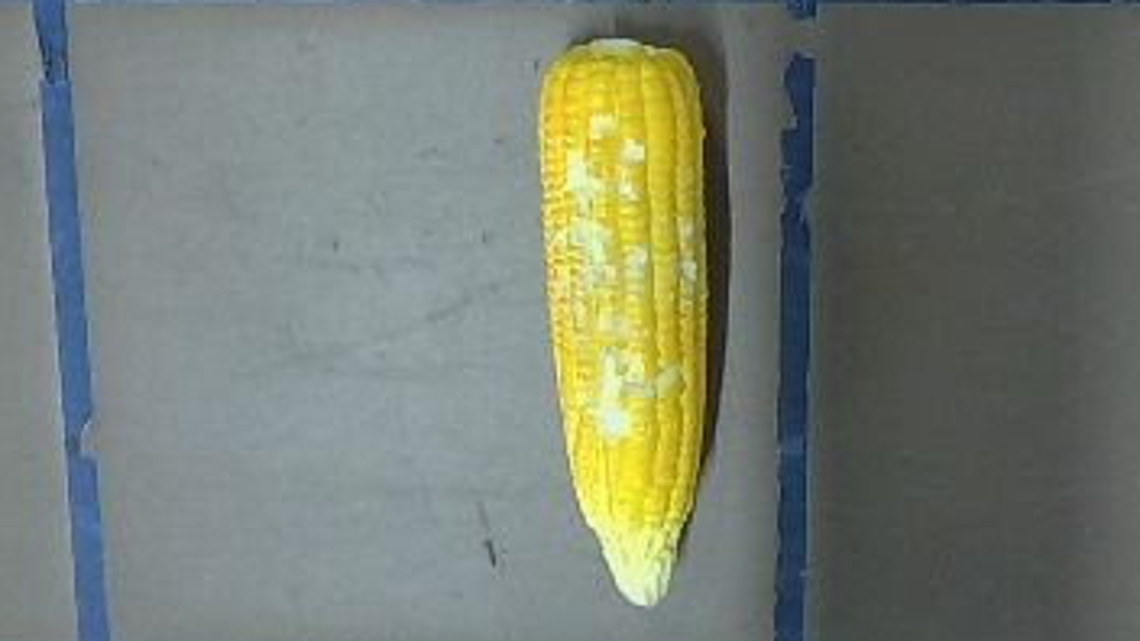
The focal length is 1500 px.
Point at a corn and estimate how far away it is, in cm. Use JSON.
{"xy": [620, 121], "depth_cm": 44.5}
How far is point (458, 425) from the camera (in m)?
0.51
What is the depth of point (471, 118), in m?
0.49
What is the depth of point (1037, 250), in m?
0.49
